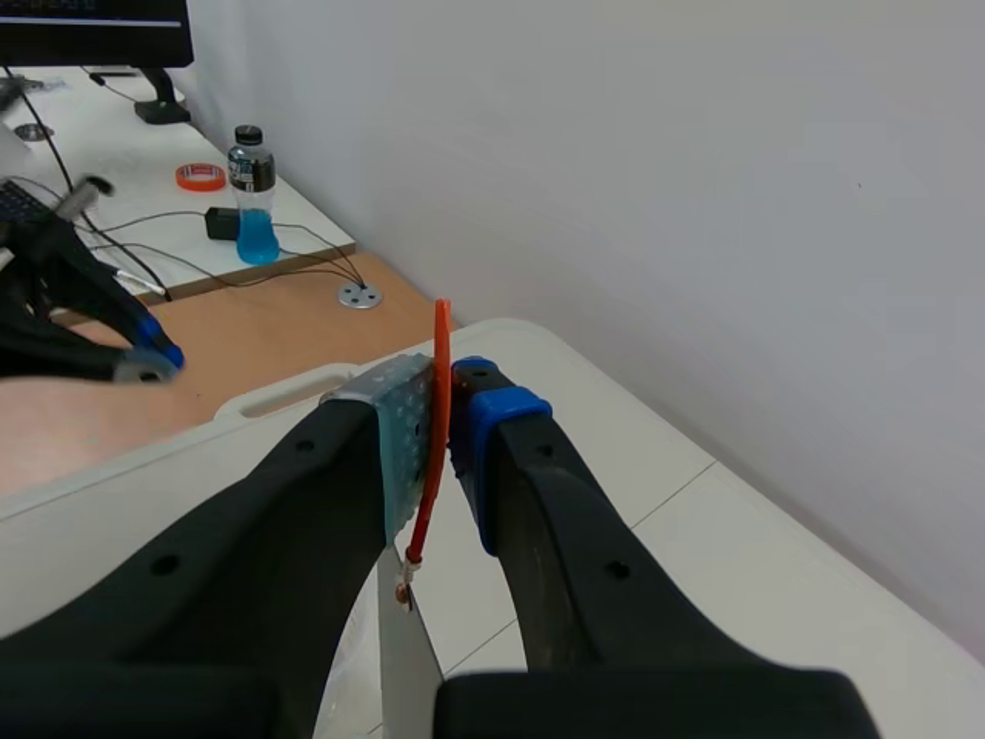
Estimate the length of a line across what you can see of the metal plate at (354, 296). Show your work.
True size ≈ 7.4 cm
Opposite edges: (337, 294), (382, 298)
Size in pixels = √((382 - 337)² + (298 - 294)²) = 45 px
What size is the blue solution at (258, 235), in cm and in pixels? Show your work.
True size ≈ 9.0 cm
Opposite edges: (258, 210), (258, 264)
Size in pixels = 264 - 210 = 54 px
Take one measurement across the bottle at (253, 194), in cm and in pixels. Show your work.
True size ≈ 22.4 cm
Opposite edges: (249, 125), (257, 263)
Size in pixels = √((257 - 249)² + (263 - 125)²) = 138 px
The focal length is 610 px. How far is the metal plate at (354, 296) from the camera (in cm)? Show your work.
Depth = focal length × true size / size in pixels = 610 × 7.4 / 45 = 100.3 cm
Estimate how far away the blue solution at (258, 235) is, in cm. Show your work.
Depth = focal length × true size / size in pixels = 610 × 9.0 / 54 = 101.7 cm
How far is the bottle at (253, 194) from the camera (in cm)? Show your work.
Depth = focal length × true size / size in pixels = 610 × 22.4 / 138 = 99.0 cm
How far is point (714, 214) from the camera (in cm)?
61.7
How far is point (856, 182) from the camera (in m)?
0.512
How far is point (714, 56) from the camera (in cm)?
56.1
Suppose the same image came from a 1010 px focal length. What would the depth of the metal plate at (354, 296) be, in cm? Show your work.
Depth = focal length × true size / size in pixels = 1010 × 7.4 / 45 = 166.1 cm
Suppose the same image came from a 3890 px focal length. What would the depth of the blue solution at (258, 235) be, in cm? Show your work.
Depth = focal length × true size / size in pixels = 3890 × 9.0 / 54 = 648.3 cm
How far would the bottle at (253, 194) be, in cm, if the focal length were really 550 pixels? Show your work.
Depth = focal length × true size / size in pixels = 550 × 22.4 / 138 = 89.3 cm
